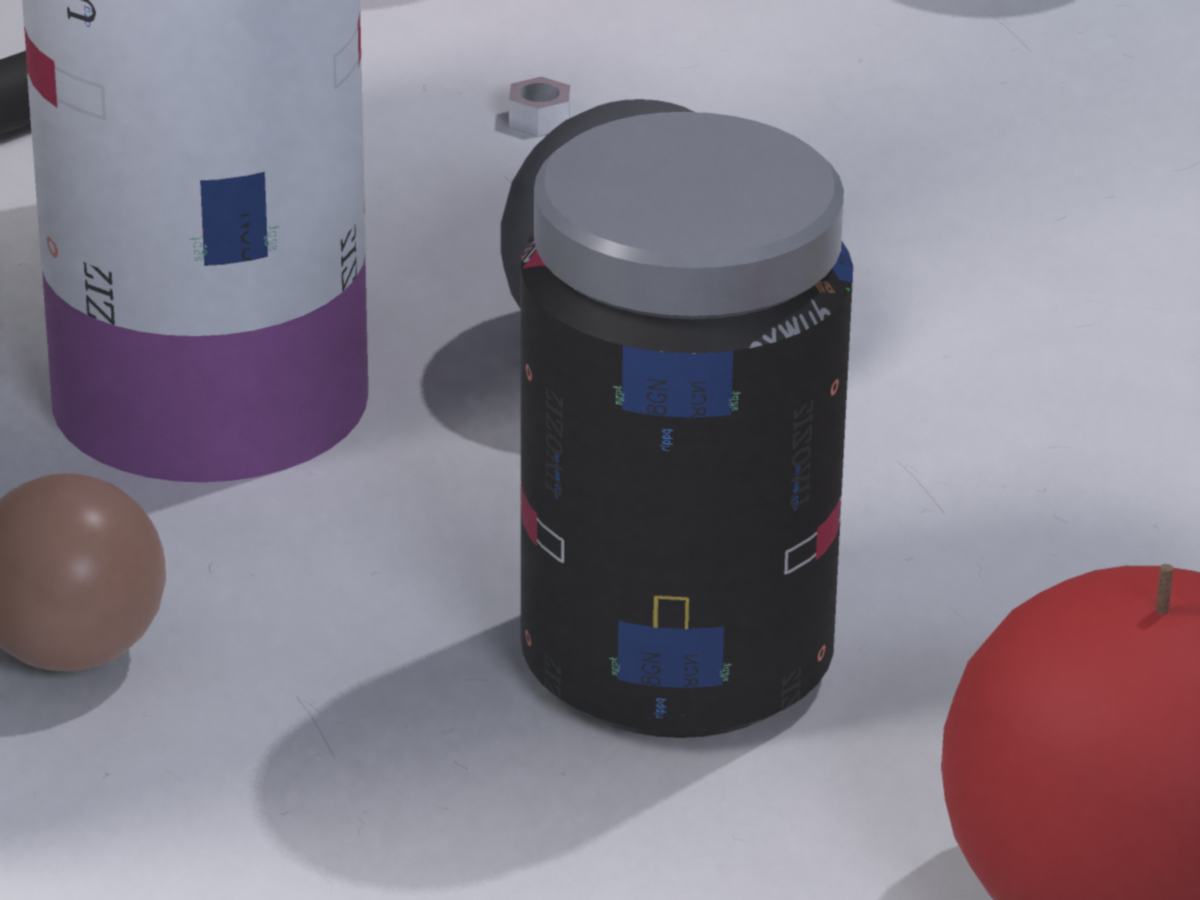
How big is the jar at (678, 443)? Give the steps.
Actual span: about 13.1 cm
Endpoints: (664, 736), (694, 112)
Span in pixels = sqrt((694 - 664)^2 + (736 - 112)^2) = 625 px
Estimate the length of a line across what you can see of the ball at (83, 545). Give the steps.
Actual span: about 4.2 cm
Endpoints: (83, 475), (83, 669)
Span in pixels = 669 - 475 = 194 px
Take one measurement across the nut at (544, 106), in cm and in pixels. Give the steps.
Actual span: about 1.6 cm
Endpoints: (509, 106), (569, 106)
Span in pixels = 569 - 509 = 60 px
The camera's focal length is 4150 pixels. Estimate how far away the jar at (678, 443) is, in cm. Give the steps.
Depth = focal length * actual span / span in pixels = 4150 * 13.1 / 625 = 87.0 cm
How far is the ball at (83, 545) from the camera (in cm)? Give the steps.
Depth = focal length * actual span / span in pixels = 4150 * 4.2 / 194 = 89.8 cm
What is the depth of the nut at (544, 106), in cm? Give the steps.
Depth = focal length * actual span / span in pixels = 4150 * 1.6 / 60 = 110.7 cm
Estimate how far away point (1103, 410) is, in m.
0.997
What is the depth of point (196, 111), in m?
0.914
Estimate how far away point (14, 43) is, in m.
1.150
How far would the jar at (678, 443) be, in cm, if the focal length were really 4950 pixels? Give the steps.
Depth = focal length * actual span / span in pixels = 4950 * 13.1 / 625 = 103.8 cm
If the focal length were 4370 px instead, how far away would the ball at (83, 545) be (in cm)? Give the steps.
Depth = focal length * actual span / span in pixels = 4370 * 4.2 / 194 = 94.6 cm
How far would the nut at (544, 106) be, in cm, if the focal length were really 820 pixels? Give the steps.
Depth = focal length * actual span / span in pixels = 820 * 1.6 / 60 = 21.9 cm
